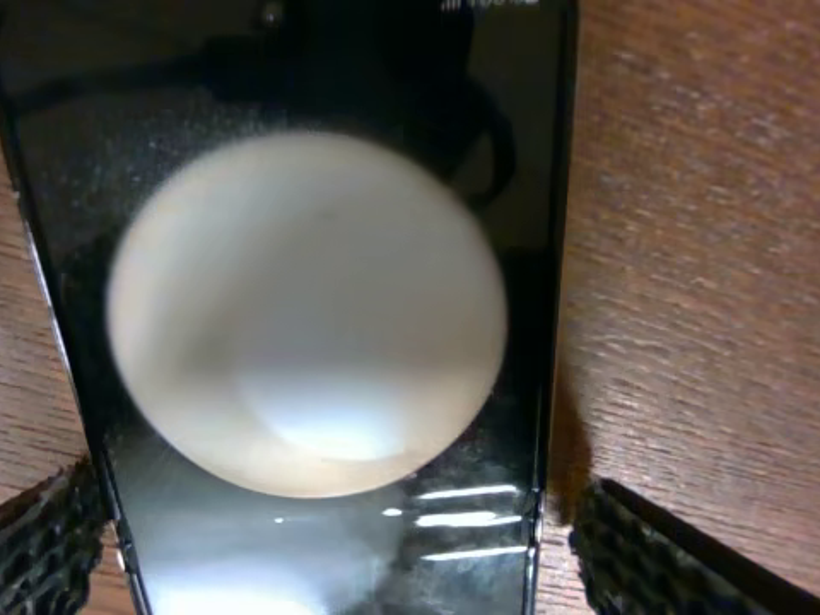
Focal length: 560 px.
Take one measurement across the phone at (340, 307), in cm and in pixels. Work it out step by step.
Real size ≈ 7.6 cm
Edges: (52, 307), (557, 307)
Size in the image = 557 - 52 = 505 px
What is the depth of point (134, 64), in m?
0.07
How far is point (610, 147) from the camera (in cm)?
8.2
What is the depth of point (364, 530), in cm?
9.6
